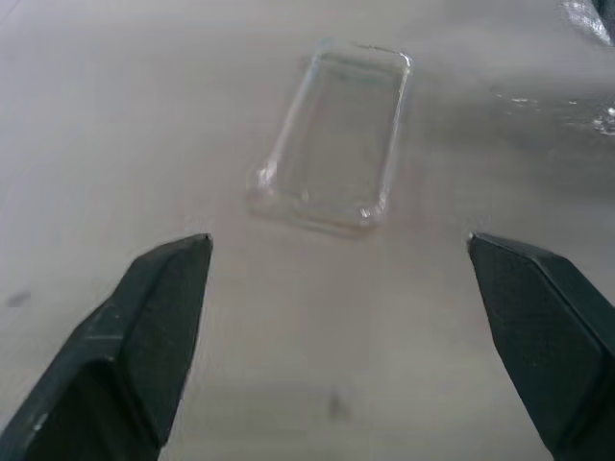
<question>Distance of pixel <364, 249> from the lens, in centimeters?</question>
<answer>16.5</answer>
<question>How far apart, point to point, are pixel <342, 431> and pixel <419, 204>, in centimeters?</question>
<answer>10.6</answer>
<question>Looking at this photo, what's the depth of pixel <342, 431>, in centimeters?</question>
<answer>11.6</answer>
